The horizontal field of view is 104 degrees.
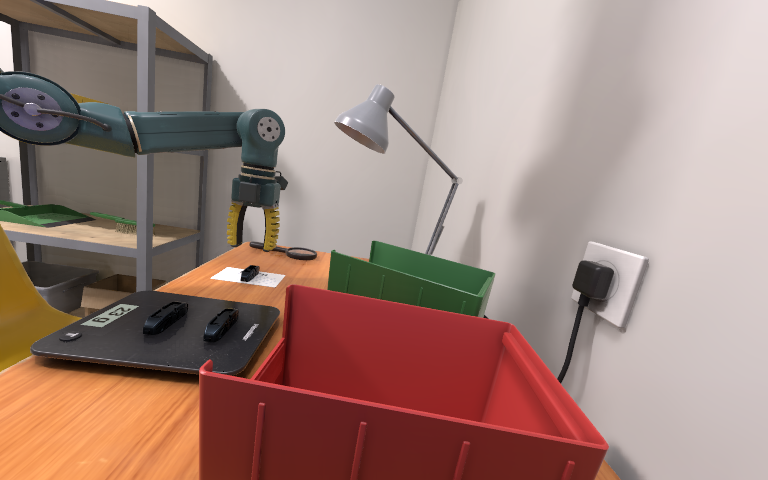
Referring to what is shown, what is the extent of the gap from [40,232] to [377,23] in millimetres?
1769

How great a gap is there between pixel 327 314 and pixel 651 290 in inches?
13.41

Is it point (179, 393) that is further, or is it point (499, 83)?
point (499, 83)

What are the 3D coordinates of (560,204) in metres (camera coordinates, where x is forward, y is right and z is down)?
(0.484, 0.284, -0.057)

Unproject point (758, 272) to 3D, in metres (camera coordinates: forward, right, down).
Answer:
(0.234, 0.291, 0.025)

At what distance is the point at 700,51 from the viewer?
303 mm

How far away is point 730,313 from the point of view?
247 mm

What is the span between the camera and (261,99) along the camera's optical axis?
1572 mm

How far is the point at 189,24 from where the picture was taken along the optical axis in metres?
1.49

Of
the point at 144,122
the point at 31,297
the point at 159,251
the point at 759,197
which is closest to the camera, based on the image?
the point at 759,197

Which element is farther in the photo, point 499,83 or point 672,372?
point 499,83

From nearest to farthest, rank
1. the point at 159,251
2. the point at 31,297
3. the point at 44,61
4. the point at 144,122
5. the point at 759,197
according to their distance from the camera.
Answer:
the point at 759,197
the point at 144,122
the point at 31,297
the point at 159,251
the point at 44,61

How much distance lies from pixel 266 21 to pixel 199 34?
0.34m

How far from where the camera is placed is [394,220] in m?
1.74

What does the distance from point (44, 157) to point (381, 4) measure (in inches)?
75.66

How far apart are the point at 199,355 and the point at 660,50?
63.5cm

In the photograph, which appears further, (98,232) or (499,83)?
(98,232)

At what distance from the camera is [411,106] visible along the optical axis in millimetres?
1614

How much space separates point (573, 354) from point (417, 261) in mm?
274

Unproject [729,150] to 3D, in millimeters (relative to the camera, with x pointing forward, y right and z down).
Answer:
(265, 305, -79)

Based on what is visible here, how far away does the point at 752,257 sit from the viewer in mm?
239

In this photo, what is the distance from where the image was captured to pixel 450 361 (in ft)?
1.04

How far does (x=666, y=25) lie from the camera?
34.5 centimetres
